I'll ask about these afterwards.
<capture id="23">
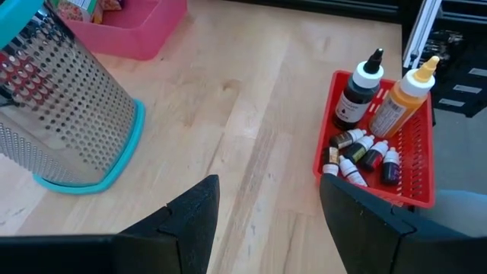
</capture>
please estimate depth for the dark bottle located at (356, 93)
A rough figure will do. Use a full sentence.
The dark bottle located at (356, 93) appears at a camera distance of 27 cm.
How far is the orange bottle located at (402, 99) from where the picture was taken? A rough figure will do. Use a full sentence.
As far as I can tell, the orange bottle located at (402, 99) is 26 cm from the camera.
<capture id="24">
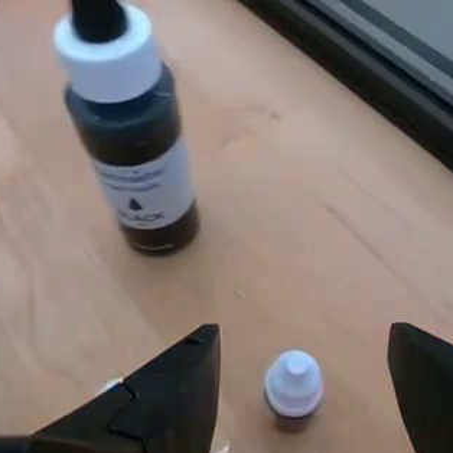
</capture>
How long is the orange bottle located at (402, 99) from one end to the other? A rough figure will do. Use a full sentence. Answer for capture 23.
Lengthwise, the orange bottle located at (402, 99) comes in at around 11 cm.
